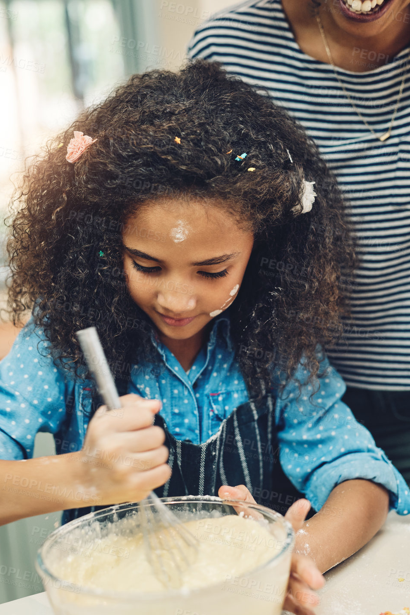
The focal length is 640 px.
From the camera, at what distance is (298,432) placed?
106cm

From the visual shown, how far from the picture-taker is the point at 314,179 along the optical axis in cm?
103

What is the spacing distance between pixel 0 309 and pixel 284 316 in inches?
23.8

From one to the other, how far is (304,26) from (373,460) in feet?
2.65

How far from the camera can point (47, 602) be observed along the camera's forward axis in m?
0.75

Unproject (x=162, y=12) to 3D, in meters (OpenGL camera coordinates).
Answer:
(-0.17, 1.20, -2.61)

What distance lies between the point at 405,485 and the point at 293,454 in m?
0.19

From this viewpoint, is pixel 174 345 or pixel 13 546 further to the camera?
pixel 13 546

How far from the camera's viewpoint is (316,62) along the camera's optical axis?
3.89 ft

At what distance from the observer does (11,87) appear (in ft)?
8.64

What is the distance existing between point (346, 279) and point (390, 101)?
335 millimetres

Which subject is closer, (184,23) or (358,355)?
(358,355)

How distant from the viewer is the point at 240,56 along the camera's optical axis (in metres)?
1.19

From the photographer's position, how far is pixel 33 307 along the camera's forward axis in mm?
1063

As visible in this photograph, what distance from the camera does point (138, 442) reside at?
26.8 inches

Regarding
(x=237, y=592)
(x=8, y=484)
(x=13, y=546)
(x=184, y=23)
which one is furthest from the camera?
(x=184, y=23)

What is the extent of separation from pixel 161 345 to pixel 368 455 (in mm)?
374

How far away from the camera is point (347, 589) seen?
78 centimetres

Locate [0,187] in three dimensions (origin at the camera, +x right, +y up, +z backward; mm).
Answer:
(-817, 479, -2558)

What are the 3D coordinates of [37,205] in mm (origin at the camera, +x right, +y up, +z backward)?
(-268, 162, -1021)

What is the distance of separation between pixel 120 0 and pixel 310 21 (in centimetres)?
187

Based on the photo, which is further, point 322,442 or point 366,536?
point 322,442

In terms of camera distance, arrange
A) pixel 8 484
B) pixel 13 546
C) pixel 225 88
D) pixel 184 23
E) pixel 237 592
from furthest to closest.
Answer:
pixel 184 23 > pixel 13 546 > pixel 225 88 > pixel 8 484 > pixel 237 592
